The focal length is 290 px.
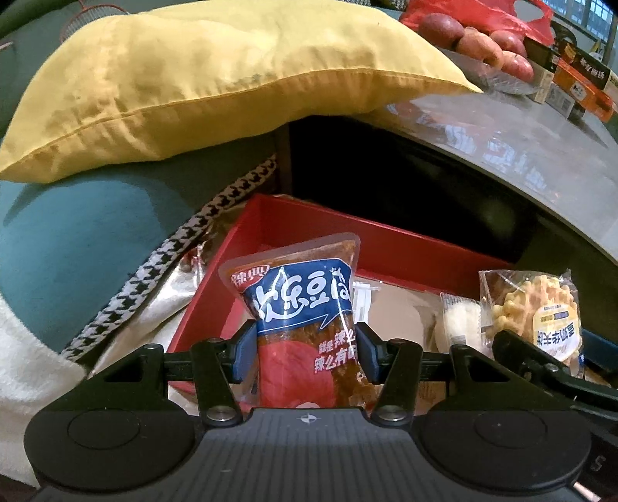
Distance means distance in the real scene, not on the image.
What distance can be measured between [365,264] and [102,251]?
0.246 m

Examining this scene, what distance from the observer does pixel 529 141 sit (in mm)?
238

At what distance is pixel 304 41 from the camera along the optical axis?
0.495 feet

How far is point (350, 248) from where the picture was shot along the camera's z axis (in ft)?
0.525

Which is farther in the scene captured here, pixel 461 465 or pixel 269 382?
pixel 269 382

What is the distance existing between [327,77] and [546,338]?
0.206 m

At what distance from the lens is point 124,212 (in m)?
0.193

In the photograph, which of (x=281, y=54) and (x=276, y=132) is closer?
(x=281, y=54)

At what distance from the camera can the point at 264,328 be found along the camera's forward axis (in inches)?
5.50

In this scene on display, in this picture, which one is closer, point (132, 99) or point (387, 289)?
point (132, 99)

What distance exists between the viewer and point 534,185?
0.185 meters

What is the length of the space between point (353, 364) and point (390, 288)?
175mm

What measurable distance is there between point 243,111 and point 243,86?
0.065 ft

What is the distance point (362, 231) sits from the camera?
26.5 centimetres

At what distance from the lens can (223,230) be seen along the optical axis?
29.6cm

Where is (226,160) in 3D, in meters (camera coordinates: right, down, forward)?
(-0.080, -0.100, 0.263)

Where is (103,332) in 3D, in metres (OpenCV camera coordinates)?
(-0.176, 0.061, 0.198)
